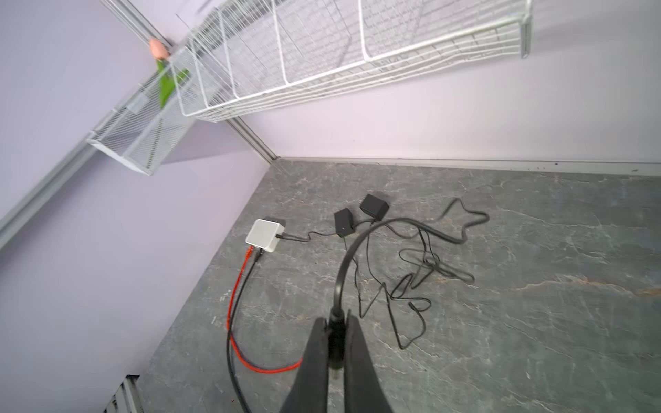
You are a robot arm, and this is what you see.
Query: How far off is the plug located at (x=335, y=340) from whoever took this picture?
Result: approx. 9.0 centimeters
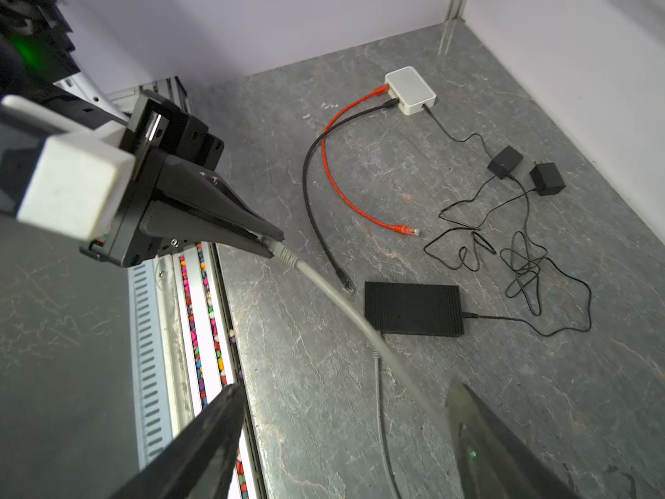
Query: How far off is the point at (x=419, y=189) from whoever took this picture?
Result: approx. 50.5 centimeters
